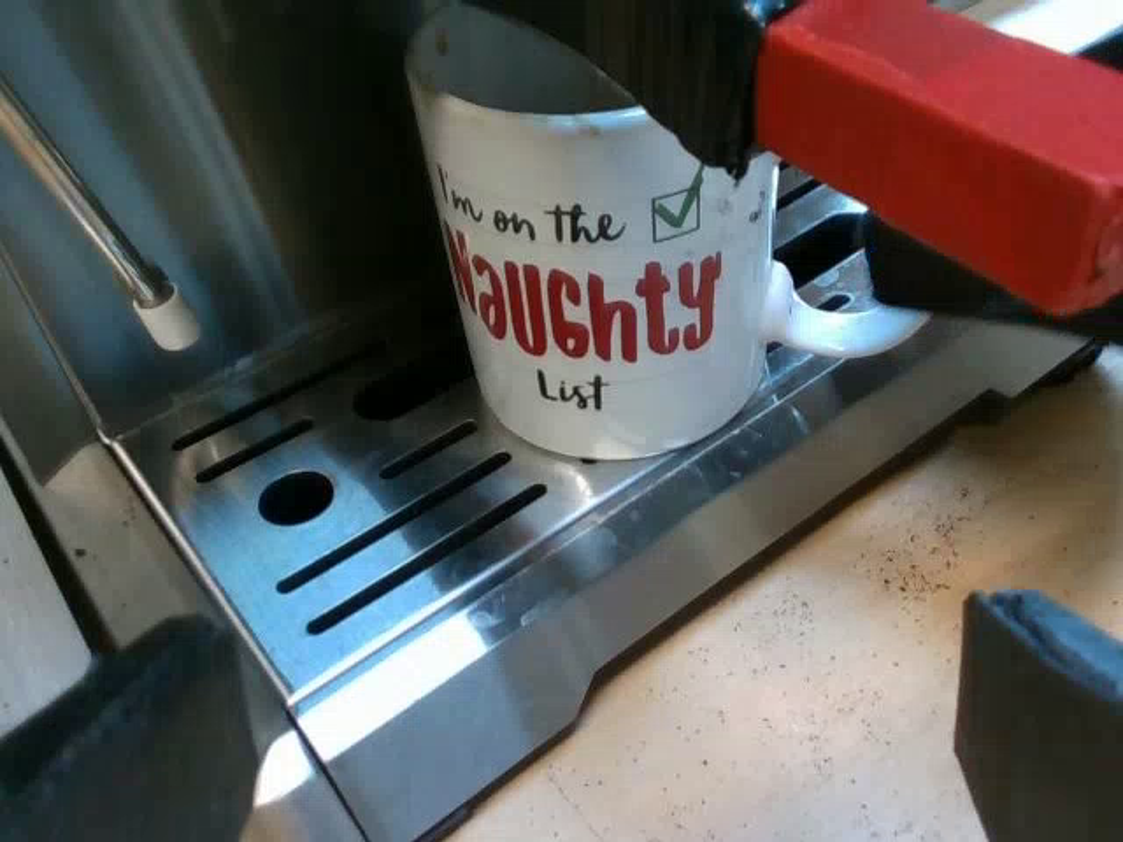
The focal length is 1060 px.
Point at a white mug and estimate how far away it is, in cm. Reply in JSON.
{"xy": [625, 297], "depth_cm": 23.3}
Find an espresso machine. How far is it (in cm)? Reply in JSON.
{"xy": [258, 451], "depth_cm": 28.7}
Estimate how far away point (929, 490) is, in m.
0.33
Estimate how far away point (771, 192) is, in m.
0.24
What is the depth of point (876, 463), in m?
0.31
